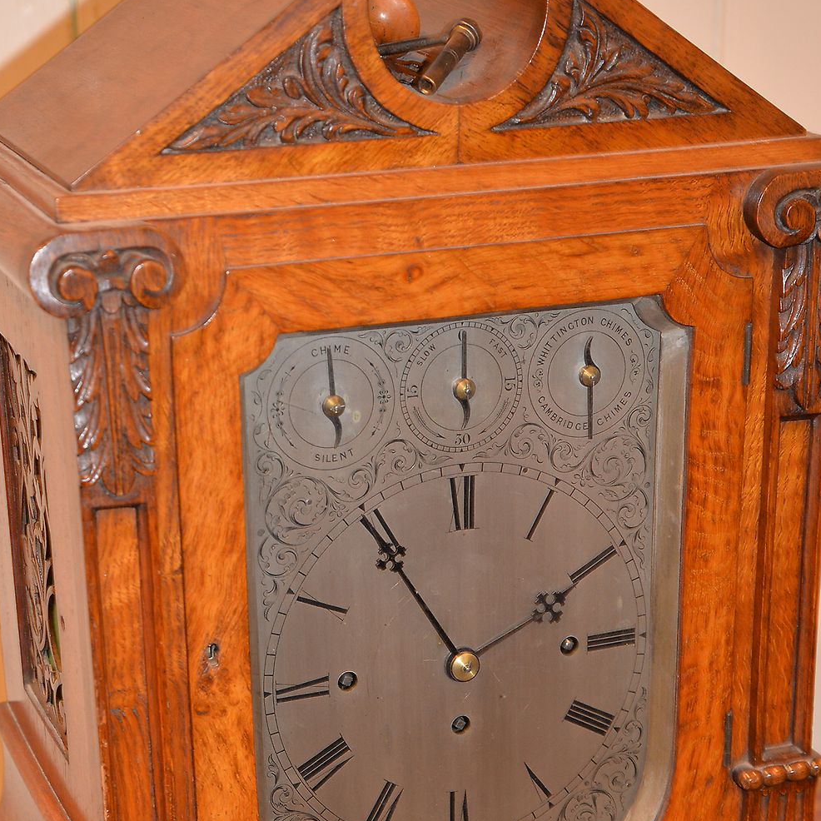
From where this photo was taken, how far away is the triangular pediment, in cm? 110.8cm.
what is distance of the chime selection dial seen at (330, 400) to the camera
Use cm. 114.6cm.
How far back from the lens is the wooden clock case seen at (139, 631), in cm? 113.4cm.
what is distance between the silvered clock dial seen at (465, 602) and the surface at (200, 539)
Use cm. 13.5cm.
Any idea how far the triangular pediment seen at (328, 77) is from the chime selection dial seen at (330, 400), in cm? 13.6cm.
